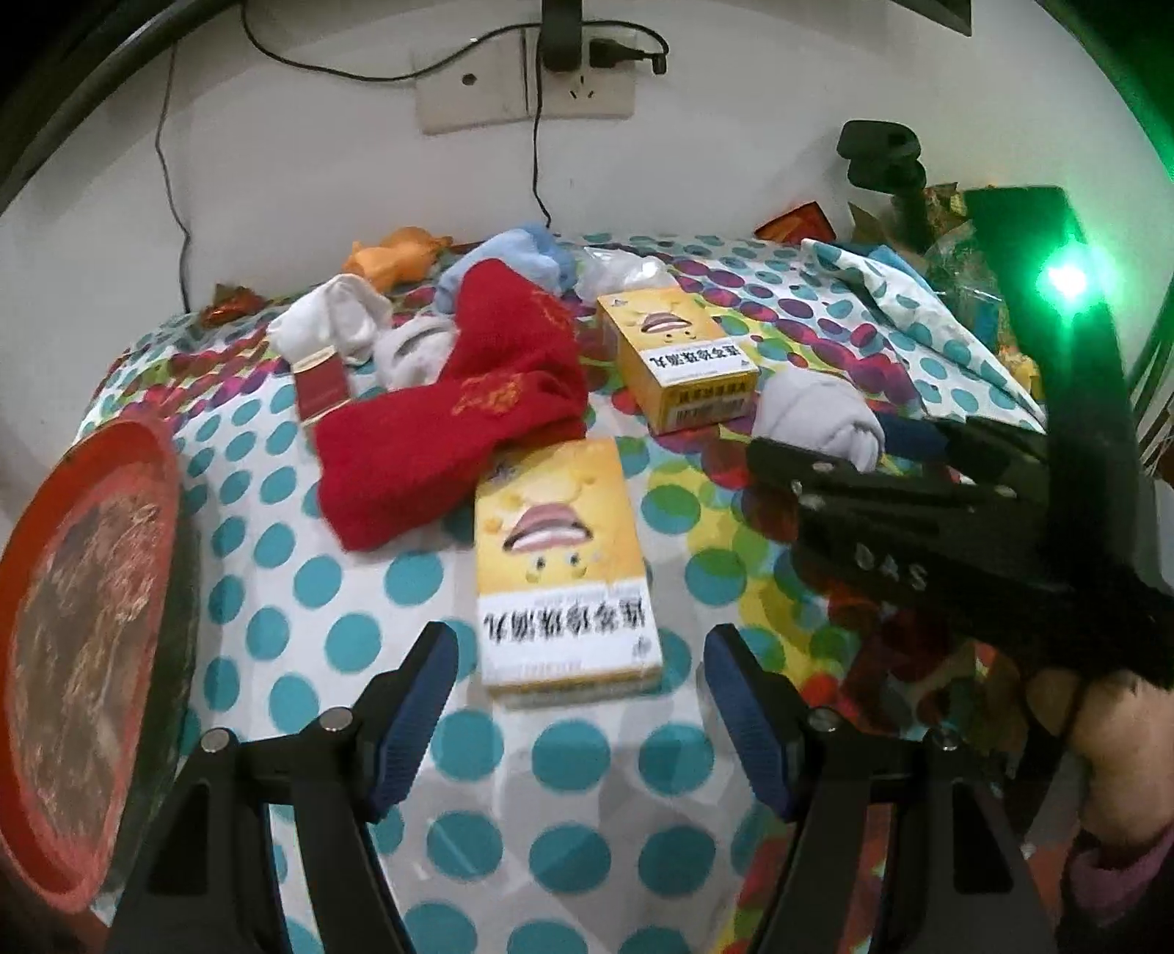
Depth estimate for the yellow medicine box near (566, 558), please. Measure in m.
0.134 m

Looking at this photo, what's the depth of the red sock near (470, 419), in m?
0.142 m

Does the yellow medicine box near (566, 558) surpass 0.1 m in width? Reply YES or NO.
NO

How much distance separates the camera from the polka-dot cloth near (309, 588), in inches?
6.3 in

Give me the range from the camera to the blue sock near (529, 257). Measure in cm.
23.9 cm

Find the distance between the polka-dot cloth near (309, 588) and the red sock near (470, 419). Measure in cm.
10.0 cm

